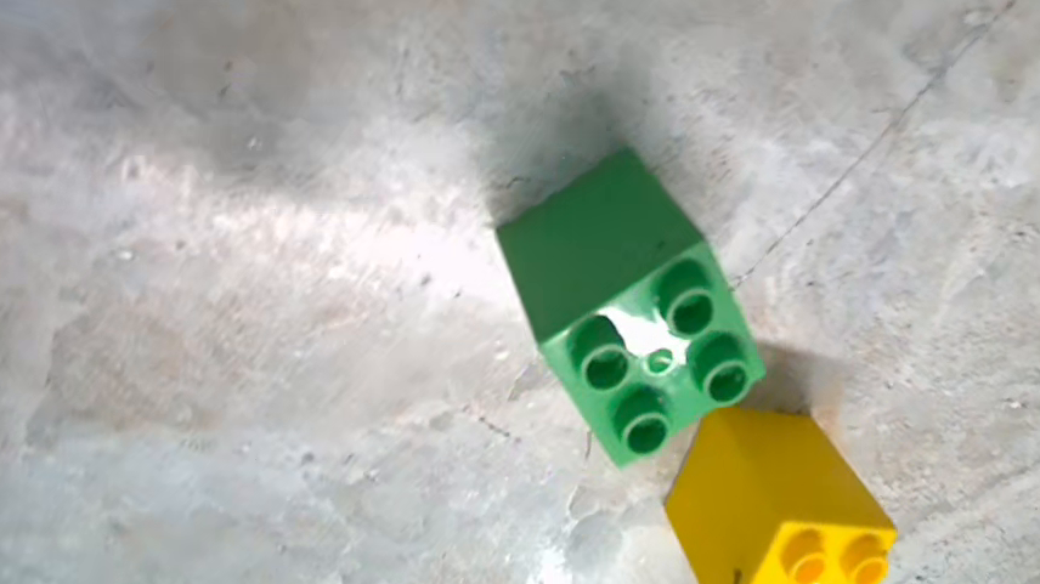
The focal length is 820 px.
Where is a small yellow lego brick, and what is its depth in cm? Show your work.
Position in the image: (779, 523)
Endpoints: (692, 568), (864, 487)
Apparent size = √((864 − 692)² + (568 − 487)²) = 190 px
True size ≈ 4.2 cm
Distance = focal length × true size / apparent size = 820 × 4.2 / 190 = 18.1 cm
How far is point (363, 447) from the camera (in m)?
0.173
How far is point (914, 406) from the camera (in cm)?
22.0
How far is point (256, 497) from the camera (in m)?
0.170
